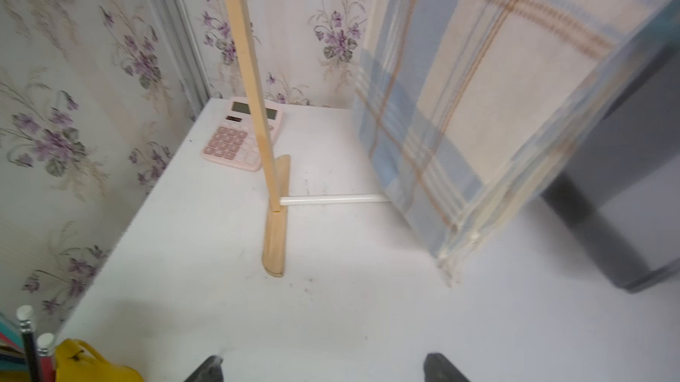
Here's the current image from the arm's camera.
[request] If the end effector travels 30 inches straight along where it's pointed, does it stop short of the pink calculator?
Options: No | Yes
[reply] No
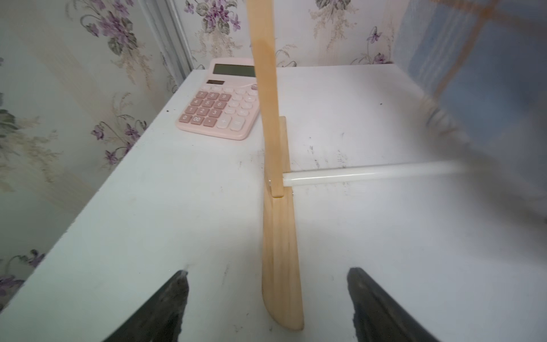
[request] If the end effector travels 5 inches straight along where it's pointed, does it stop short of the pink calculator?
Options: No | Yes
[reply] Yes
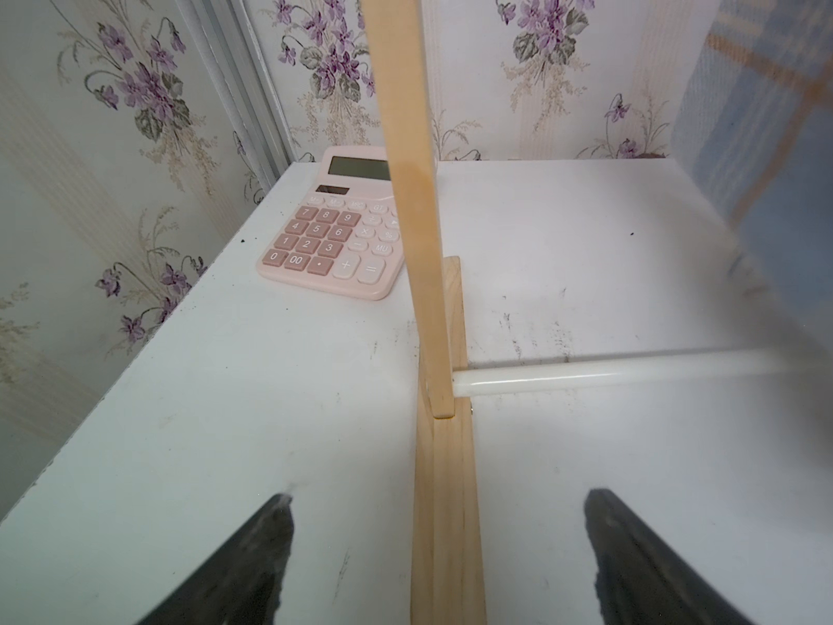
[request] If the end effector travels 20 inches straight along where it's pointed, does it stop short of the pink calculator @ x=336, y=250?
Options: No | Yes
[reply] No
